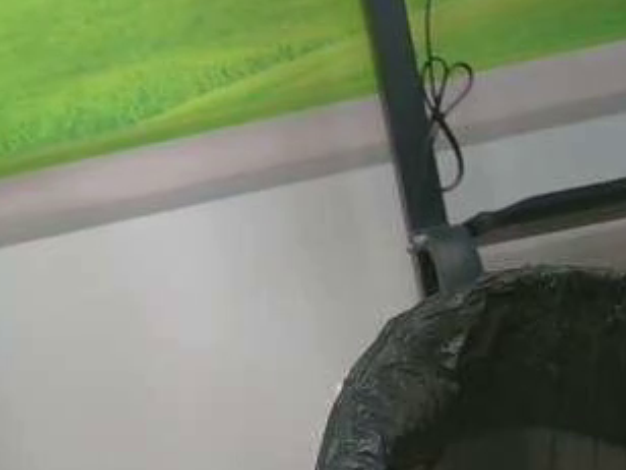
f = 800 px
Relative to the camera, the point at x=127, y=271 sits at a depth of 98.7 centimeters.
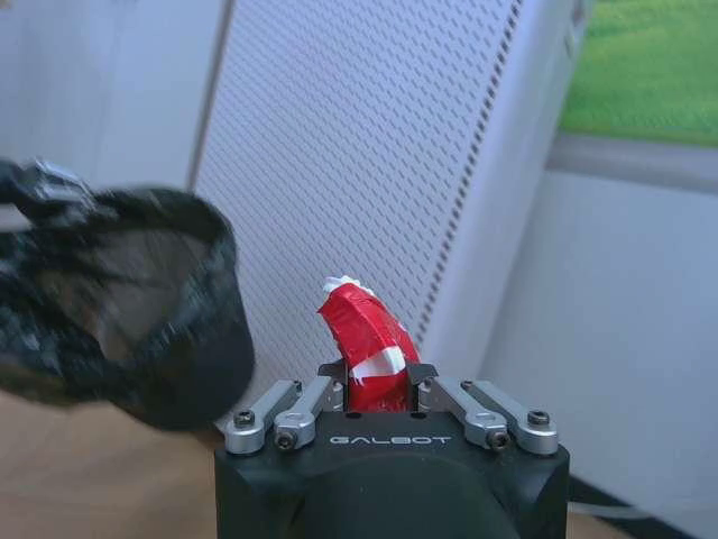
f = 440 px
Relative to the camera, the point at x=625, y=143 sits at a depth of 84.5 centimeters.
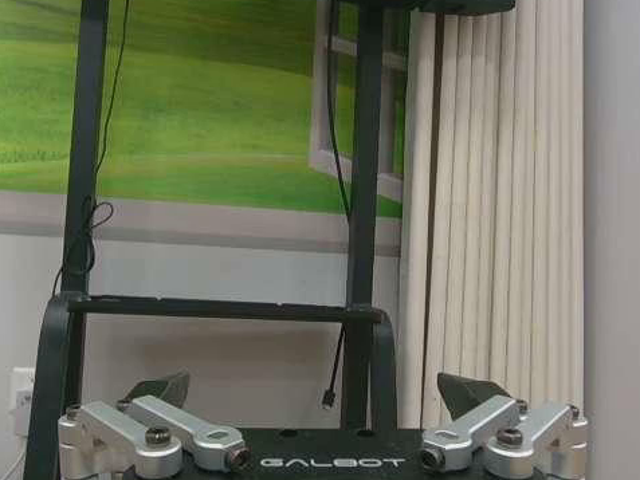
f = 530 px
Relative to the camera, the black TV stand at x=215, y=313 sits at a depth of 76.6 centimeters.
